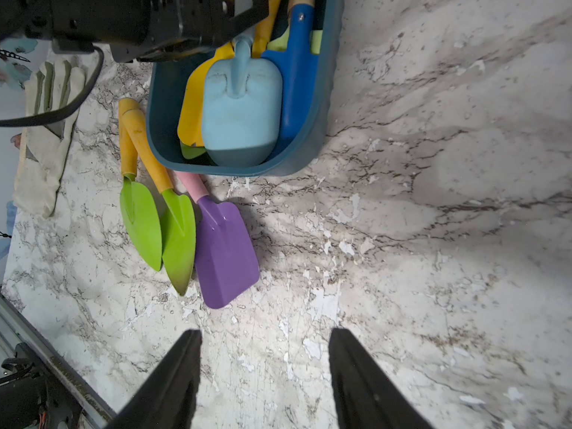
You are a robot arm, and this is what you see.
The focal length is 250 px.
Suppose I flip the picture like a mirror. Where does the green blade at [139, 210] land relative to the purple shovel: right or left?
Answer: right
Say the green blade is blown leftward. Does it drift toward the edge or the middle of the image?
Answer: the edge
